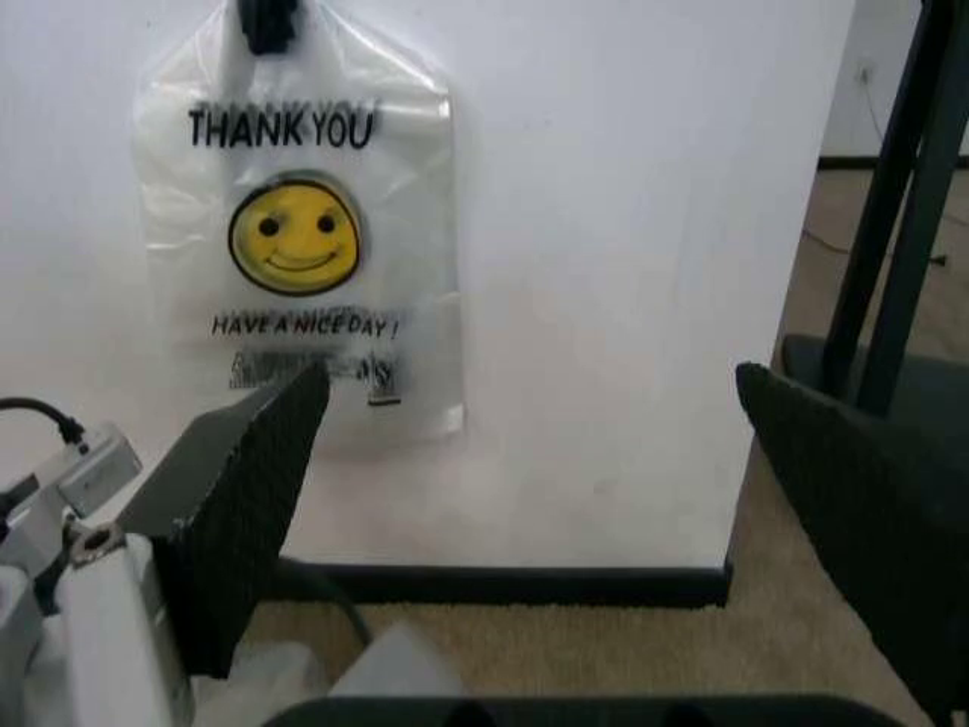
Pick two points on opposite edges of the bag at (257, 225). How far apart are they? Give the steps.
Real span ≈ 30.5 cm
Edges: (145, 230), (452, 217)
Span in pixels = √((452 - 145)² + (230 - 217)²) = 307 px
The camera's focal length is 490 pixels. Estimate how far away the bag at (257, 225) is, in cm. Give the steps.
Depth = focal length × real span / span in pixels = 490 × 30.5 / 307 = 48.7 cm
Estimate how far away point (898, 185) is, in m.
0.797
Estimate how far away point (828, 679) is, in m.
0.598
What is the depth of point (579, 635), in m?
0.654
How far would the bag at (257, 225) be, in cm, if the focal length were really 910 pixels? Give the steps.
Depth = focal length × real span / span in pixels = 910 × 30.5 / 307 = 90.4 cm
